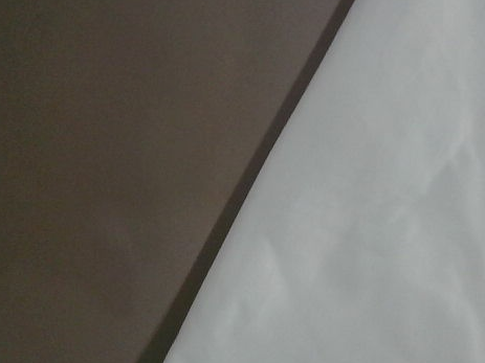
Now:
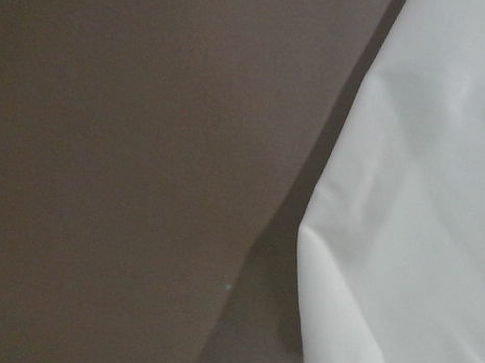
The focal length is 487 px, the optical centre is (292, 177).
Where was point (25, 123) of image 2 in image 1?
out of view
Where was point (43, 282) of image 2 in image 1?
out of view
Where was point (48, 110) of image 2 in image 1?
out of view
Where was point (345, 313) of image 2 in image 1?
out of view
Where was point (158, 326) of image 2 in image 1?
out of view
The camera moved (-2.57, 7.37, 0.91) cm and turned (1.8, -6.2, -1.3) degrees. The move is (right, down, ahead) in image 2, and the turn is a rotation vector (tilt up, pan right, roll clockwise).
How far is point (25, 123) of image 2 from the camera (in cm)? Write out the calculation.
Match in image 1: out of view, so can't triangulate
Estimated depth ≈ 18.1 cm
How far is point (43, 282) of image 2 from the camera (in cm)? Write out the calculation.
Match in image 1: out of view, so can't triangulate
Estimated depth ≈ 18.3 cm
